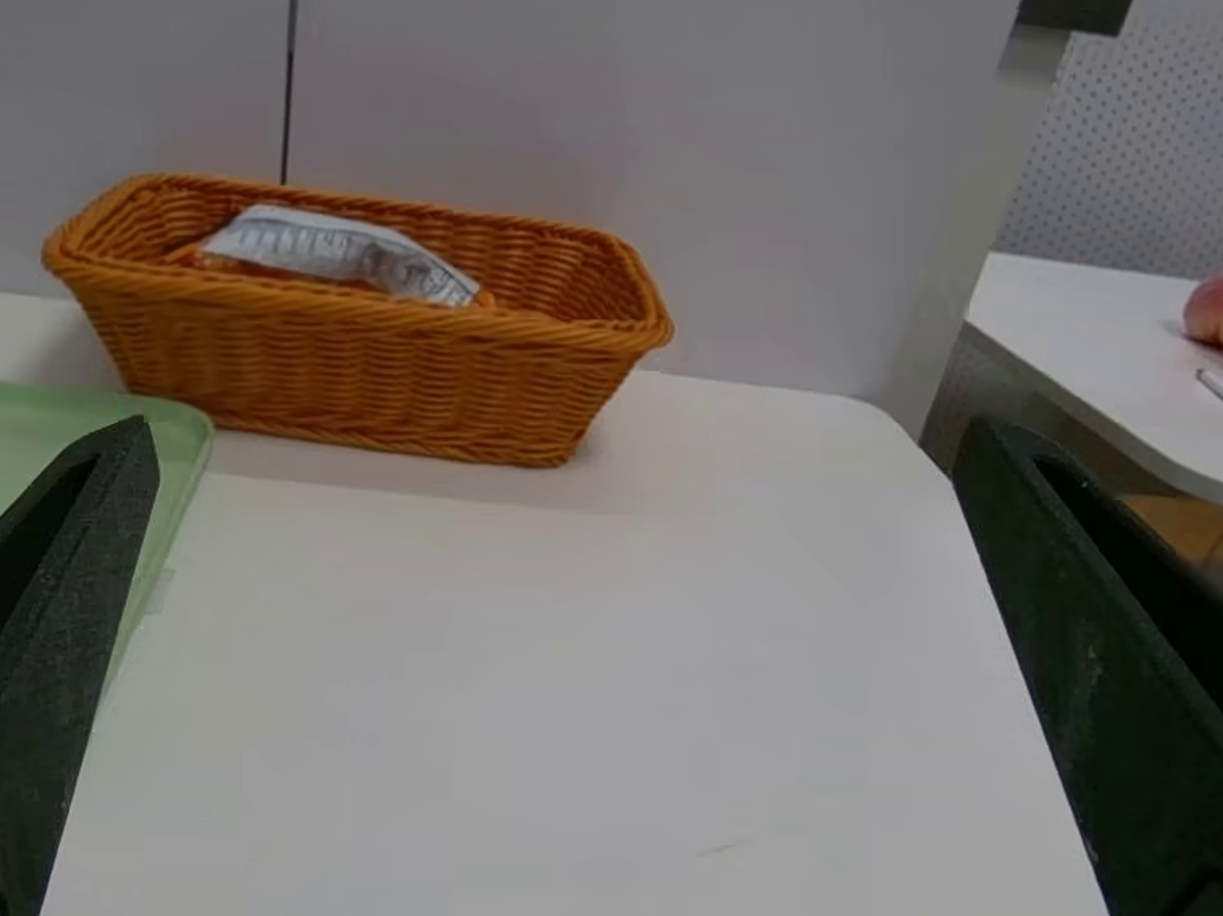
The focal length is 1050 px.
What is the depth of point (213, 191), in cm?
59.9
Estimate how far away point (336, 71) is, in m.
0.586
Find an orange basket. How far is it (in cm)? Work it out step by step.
Position in the image: (478, 384)
Endpoints: (66, 282), (640, 357)
Size in the image = √((640 - 66)² + (357 - 282)²) = 579 px
Actual size ≈ 25.5 cm
Distance from the camera = focal length · actual size / size in the image = 1050 · 25.5 / 579 = 46.2 cm
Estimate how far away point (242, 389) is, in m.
0.502
